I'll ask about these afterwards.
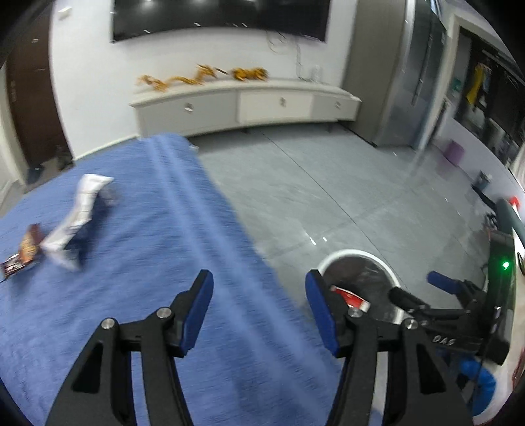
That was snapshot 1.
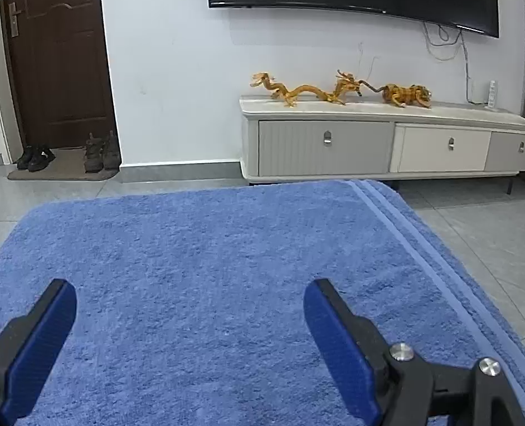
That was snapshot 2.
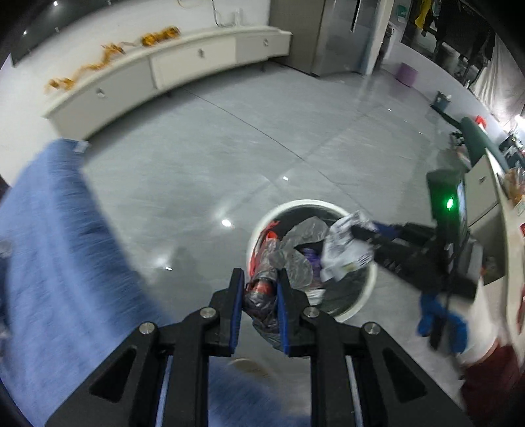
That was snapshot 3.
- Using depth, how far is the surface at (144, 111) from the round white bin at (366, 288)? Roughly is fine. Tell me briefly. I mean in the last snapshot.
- Straight line: 56 inches.
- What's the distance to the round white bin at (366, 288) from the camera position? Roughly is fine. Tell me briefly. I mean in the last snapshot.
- 13 inches or so.
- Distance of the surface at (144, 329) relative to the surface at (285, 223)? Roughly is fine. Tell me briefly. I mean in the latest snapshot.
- 14 inches
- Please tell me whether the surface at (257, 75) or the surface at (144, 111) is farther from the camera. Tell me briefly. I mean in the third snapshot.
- The surface at (257, 75), I'd say.
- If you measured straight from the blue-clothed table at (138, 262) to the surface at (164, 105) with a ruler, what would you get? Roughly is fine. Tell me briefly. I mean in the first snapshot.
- Approximately 42 inches.
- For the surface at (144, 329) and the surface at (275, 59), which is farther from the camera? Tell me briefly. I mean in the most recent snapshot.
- the surface at (275, 59)
